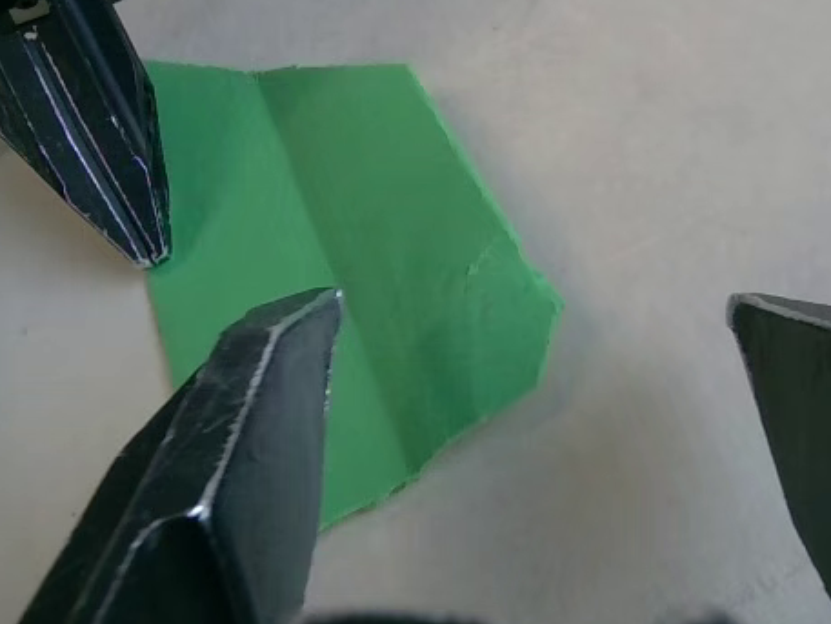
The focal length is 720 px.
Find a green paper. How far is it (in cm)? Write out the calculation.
Pixel: (317, 175)
Endpoints: (166, 346), (462, 155)
Apparent size = sqrt((462 - 166)^2 + (346 - 155)^2) = 352 px
Actual size: about 6.8 cm
Depth = focal length * actual size / apparent size = 720 * 6.8 / 352 = 13.9 cm
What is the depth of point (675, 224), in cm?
13.3
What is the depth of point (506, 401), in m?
0.117
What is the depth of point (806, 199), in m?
0.132
